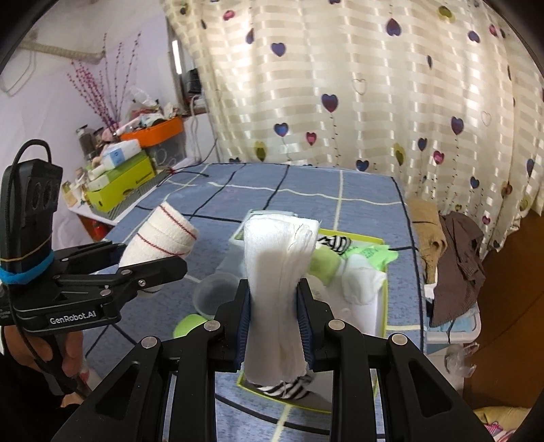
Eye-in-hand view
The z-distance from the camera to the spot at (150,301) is 315 mm.
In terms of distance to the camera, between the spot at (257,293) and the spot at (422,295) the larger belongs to the spot at (422,295).
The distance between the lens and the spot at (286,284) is 109 mm.
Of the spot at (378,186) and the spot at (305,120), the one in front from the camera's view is the spot at (378,186).
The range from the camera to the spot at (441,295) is 482 mm.
